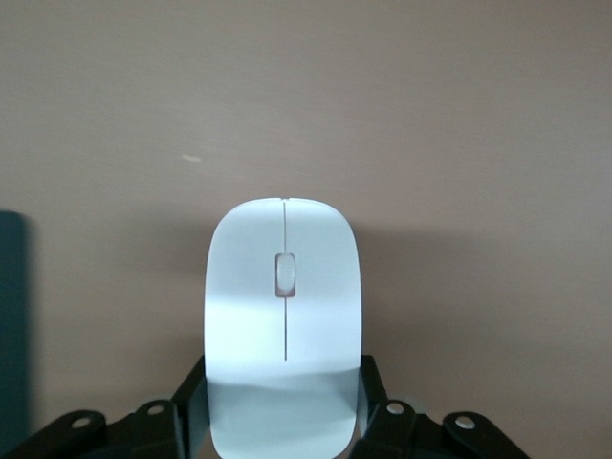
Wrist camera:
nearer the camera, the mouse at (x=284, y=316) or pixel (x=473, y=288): The mouse at (x=284, y=316).
